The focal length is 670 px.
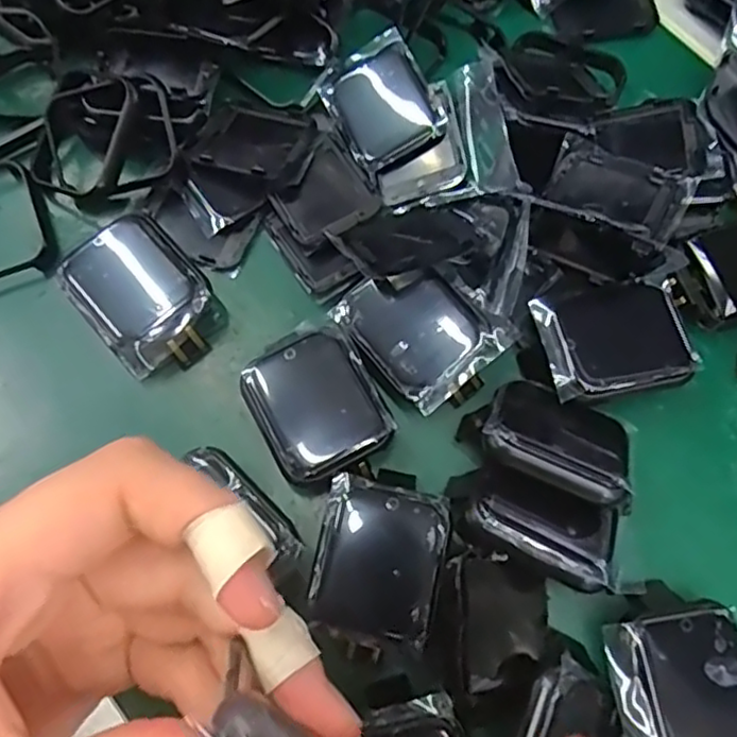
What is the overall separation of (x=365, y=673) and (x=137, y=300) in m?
0.130

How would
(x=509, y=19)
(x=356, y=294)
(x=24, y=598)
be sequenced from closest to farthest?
(x=24, y=598) → (x=356, y=294) → (x=509, y=19)

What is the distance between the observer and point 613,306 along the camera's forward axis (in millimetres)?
244

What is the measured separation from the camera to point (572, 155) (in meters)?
0.218

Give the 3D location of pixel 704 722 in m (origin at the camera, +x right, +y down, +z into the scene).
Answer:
(0.088, 0.092, 0.174)

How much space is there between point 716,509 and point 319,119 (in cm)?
18.6

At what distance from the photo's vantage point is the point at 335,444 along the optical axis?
0.639 ft

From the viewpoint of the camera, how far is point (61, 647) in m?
0.148

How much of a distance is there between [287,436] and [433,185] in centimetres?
9.8

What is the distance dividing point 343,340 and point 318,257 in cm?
3.5

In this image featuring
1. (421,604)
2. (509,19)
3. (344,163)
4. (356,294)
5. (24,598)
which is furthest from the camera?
(509,19)

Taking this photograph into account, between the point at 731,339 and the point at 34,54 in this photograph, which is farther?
the point at 34,54

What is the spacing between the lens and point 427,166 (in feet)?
0.753

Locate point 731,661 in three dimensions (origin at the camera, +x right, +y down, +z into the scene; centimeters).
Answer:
(9.7, 7.8, 17.9)

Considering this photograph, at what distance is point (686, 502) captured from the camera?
0.688 feet

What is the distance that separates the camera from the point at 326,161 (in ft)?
0.780

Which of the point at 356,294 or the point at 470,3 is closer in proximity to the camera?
the point at 356,294

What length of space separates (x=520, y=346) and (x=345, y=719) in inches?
5.03

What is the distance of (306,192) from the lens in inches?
9.38

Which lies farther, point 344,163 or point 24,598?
point 344,163

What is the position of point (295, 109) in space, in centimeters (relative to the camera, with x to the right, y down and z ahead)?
(-2.6, -9.3, 24.2)

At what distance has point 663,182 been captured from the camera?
8.41 inches

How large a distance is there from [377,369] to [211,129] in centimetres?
10.8
